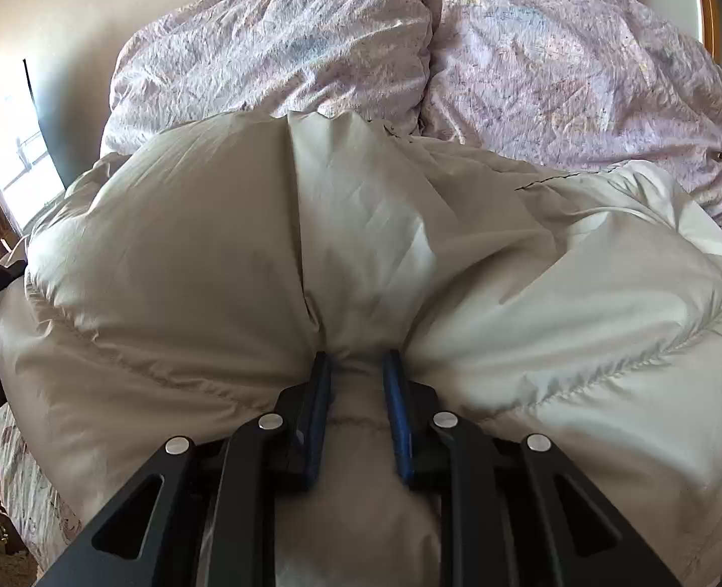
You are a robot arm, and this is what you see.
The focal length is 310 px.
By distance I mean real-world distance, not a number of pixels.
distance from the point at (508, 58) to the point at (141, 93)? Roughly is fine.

580 mm

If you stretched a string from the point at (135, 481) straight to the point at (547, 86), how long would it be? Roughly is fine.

429 mm

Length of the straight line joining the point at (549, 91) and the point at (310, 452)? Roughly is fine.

392 mm

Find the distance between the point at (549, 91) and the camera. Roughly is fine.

245 mm

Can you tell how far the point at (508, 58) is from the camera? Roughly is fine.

245 mm

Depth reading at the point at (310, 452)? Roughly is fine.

66 mm

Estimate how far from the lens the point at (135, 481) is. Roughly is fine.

47 mm

